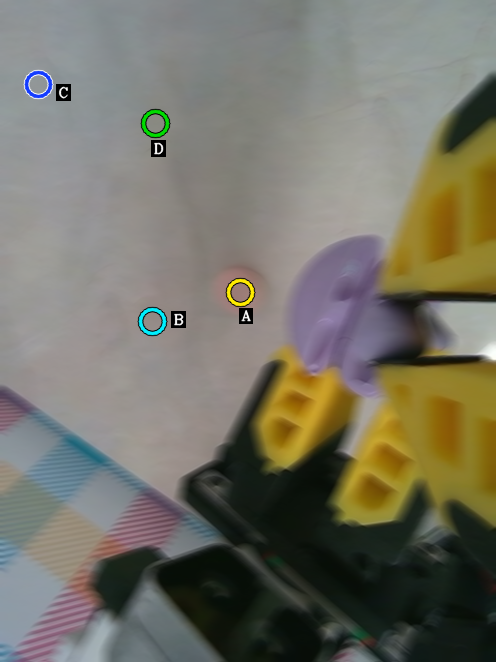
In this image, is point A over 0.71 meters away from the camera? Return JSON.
{"value": false}
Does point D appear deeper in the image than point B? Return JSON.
{"value": false}
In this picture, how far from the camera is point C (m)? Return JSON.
{"value_m": 0.394}
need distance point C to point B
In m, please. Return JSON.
{"value_m": 0.262}
